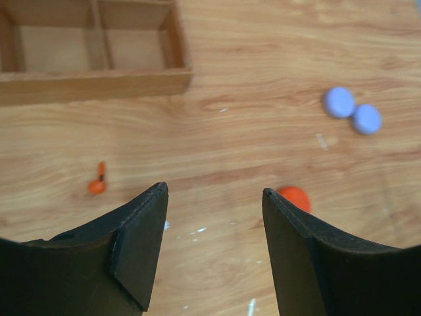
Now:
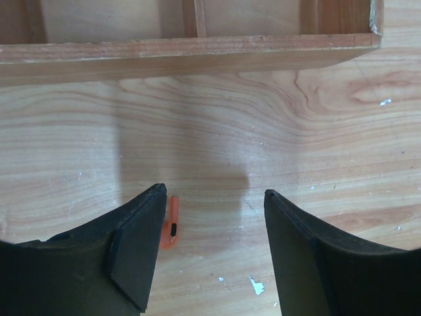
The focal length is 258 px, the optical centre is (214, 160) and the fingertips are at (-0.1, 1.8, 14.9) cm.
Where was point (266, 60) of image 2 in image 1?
[143, 84]
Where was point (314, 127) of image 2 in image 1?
[185, 124]
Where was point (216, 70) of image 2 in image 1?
[119, 93]
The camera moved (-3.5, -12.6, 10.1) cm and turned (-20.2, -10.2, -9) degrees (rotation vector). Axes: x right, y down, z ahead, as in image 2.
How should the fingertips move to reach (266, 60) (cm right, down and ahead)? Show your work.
In image 1: (143, 84)
Lens distortion: small
Corrected for the turn = (143, 84) rotated by (20.2, 10.2, 9) degrees = (204, -36)
Disparity in y = -36 − 60 = -96 px
Pixels from centre = -36 − 160 = -196 px
Depth = (focal length × move down − pixels from centre × move ahead) / disparity = (258 × (-12.6) − (-196) × 10.1) / (-96) = (-3250.8 − (-1979.6)) / (-96) = -1271.2 / (-96) = 13.2 cm
Right of the camera = (x − centre x) × depth / focal length = (266 − 214) × 13.2 / 258 = 2.7 cm
Down from the camera = (y − centre y) × depth / focal length = (60 − 160) × 13.2 / 258 = -5.1 cm
From the fingertips = (right, down, depth) − fingertips = (2.7, -5.1, 13.2) − (-0.1, 1.8, 14.9) = (2.8, -6.9, -1.7) cm
Would closing now pinch that exact spot? no
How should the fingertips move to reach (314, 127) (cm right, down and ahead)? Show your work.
In image 1: (185, 124)
Lens distortion: small
Corrected for the turn = (185, 124) rotated by (20.2, 10.2, 9) degrees = (245, 21)
Disparity in y = 21 − 127 = -106 px
Pixels from centre = 21 − 160 = -139 px
Depth = (focal length × move down − pixels from centre × move ahead) / disparity = (258 × (-12.6) − (-139) × 10.1) / (-106) = (-3250.8 − (-1403.9)) / (-106) = -1846.9 / (-106) = 17.4 cm
Right of the camera = (x − centre x) × depth / focal length = (314 − 214) × 17.4 / 258 = 6.7 cm
Down from the camera = (y − centre y) × depth / focal length = (127 − 160) × 17.4 / 258 = -2.2 cm
From the fingertips = (right, down, depth) − fingertips = (6.7, -2.2, 17.4) − (-0.1, 1.8, 14.9) = (6.8, -4.0, 2.5) cm
Would closing now pinch that exact spot? no
